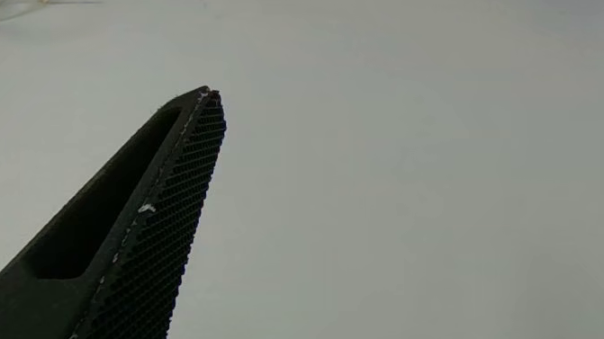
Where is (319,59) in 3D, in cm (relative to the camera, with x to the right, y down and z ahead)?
(1.3, -7.5, 40.1)

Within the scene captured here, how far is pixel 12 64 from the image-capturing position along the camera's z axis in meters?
0.440

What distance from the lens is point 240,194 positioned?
0.313m

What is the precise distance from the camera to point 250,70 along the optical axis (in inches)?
15.74

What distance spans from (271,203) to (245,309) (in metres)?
0.063

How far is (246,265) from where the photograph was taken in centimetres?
27.8

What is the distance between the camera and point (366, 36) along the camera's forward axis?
0.419m

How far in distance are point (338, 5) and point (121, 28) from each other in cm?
16.6

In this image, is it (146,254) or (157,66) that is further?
(157,66)

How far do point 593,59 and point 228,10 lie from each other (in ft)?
0.912

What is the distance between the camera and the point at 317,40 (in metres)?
0.422

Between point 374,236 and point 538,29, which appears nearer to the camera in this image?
point 374,236

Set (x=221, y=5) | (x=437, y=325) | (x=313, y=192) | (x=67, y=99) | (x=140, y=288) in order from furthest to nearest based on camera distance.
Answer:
(x=221, y=5) → (x=67, y=99) → (x=313, y=192) → (x=437, y=325) → (x=140, y=288)

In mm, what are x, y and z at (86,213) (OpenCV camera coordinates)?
(-32, 6, 96)

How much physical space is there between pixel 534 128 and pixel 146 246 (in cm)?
28.1

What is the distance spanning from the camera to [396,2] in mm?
453

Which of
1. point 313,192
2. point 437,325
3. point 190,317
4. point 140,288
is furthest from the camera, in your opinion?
point 313,192

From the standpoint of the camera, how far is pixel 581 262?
0.251 m

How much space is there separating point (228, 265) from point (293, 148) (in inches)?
3.28

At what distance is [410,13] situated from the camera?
1.431 ft

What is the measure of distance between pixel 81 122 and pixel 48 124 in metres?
0.020

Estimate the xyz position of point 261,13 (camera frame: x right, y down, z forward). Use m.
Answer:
(-0.030, -0.122, 0.461)

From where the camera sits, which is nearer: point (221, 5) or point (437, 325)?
point (437, 325)
